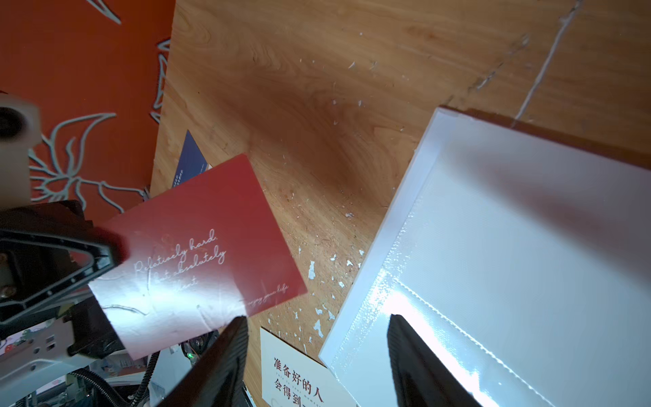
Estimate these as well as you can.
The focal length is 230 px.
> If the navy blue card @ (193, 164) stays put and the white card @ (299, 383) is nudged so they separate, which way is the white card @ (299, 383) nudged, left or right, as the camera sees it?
Right
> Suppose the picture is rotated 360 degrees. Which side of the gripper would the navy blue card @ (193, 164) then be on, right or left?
Left
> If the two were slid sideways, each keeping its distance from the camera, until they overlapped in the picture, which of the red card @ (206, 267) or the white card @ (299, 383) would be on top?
The red card
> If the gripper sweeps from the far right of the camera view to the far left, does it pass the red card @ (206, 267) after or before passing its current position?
After
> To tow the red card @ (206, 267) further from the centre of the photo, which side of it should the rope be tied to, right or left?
Left
